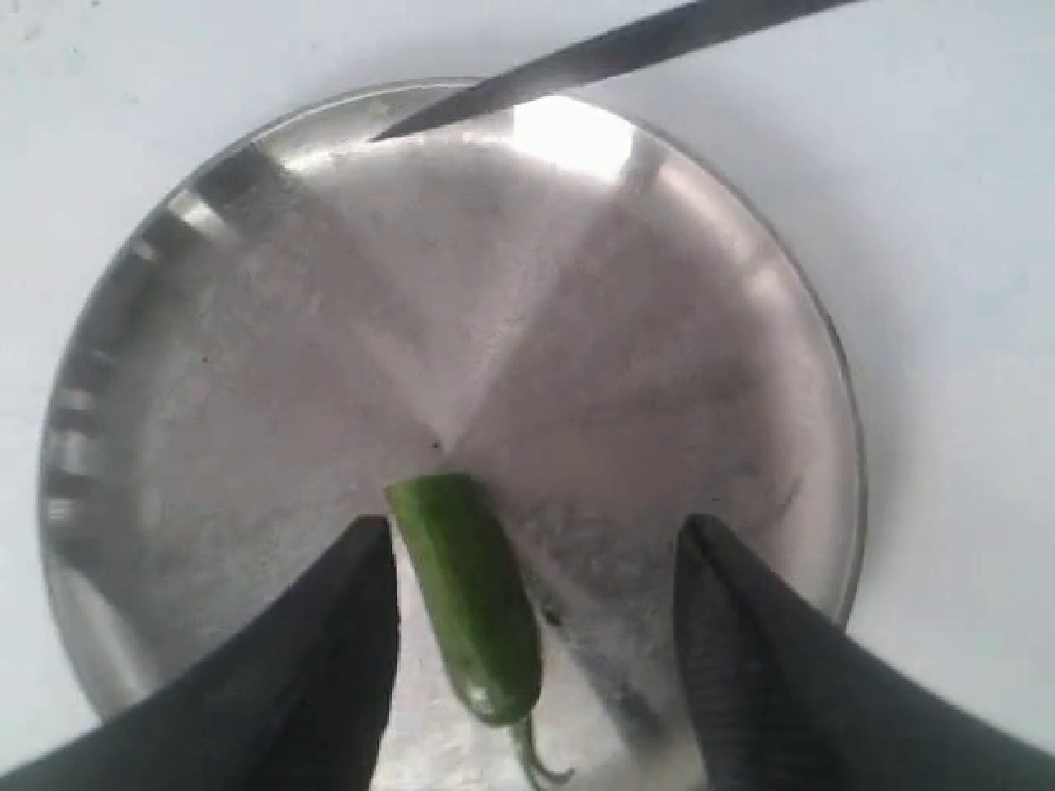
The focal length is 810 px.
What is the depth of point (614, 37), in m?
0.30
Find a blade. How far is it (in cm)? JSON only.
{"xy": [610, 56], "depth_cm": 29.6}
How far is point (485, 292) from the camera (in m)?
0.28
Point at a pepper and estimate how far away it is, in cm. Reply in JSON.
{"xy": [470, 595], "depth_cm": 23.4}
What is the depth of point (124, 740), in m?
0.07
